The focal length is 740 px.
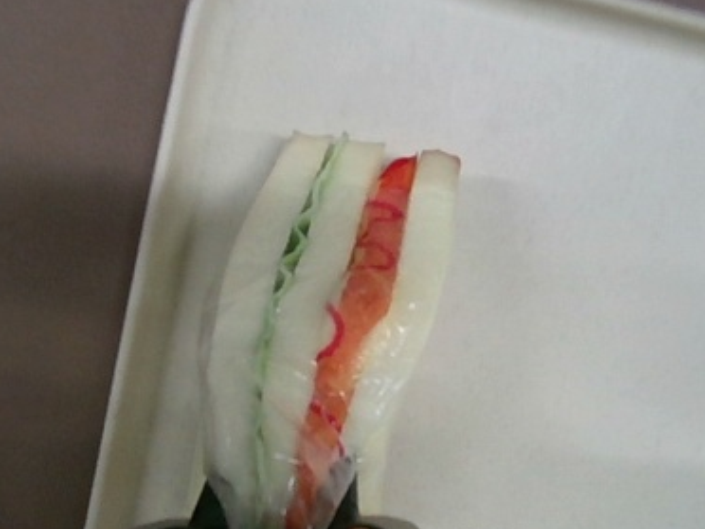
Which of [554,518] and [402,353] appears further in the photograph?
[554,518]

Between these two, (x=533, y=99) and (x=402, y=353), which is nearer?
(x=402, y=353)

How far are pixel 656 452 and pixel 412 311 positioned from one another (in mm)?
128

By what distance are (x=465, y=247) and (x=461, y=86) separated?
49mm

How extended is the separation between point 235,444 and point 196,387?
89 mm

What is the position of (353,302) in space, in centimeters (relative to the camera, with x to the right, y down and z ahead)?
(0.0, 0.8, 15.0)

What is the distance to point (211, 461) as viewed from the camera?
143mm

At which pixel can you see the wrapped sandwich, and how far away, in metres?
(334, 300), 0.150 metres

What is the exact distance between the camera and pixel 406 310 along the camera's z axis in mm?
152

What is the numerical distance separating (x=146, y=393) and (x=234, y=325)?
8.6 centimetres

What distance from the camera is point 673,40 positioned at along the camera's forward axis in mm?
219

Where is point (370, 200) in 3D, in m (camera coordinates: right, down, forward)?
(0.004, -0.015, 0.166)

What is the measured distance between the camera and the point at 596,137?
22.2 cm

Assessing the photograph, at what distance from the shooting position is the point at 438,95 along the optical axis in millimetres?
219

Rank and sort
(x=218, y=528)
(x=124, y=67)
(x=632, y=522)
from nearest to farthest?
(x=218, y=528) < (x=124, y=67) < (x=632, y=522)

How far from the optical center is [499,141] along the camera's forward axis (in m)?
0.222

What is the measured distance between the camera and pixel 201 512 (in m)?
0.137

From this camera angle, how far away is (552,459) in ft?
0.766
